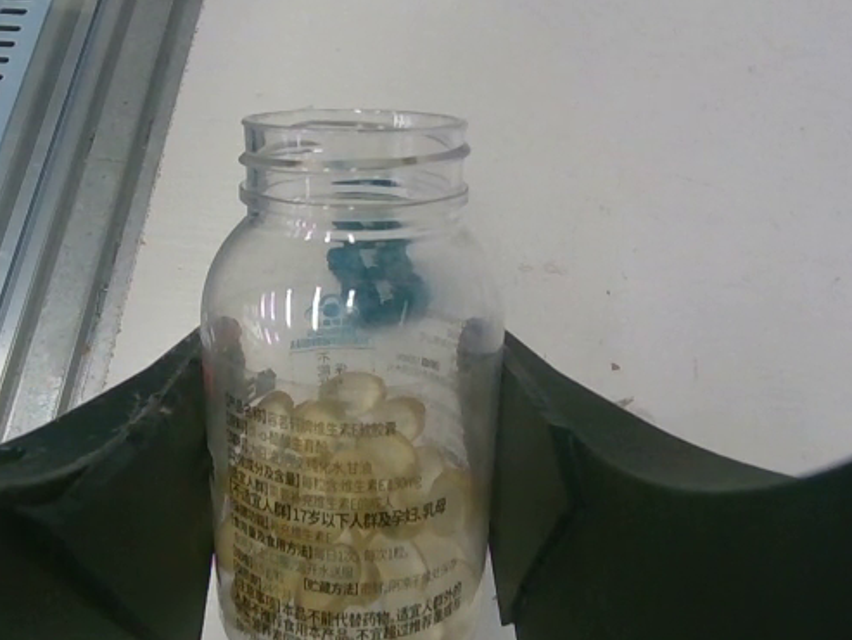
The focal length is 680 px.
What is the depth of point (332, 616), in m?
0.102
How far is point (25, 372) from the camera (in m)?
0.314
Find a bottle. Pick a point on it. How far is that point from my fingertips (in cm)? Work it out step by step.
Where the fingertips would meet: pixel (353, 333), depth ≈ 14.9 cm
Bottle: pixel (351, 322), depth ≈ 9.6 cm
Ahead = object depth - fingertip depth = 9.6 - 14.9 = -5.3 cm
Right of the fingertips ≈ 0.0 cm
Down from the fingertips ≈ -0.8 cm
Distance = √(ahead² + right² + down²) = √((-5.3)² + 0.0² + (-0.8)²) = 5.4 cm
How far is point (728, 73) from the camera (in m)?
0.358
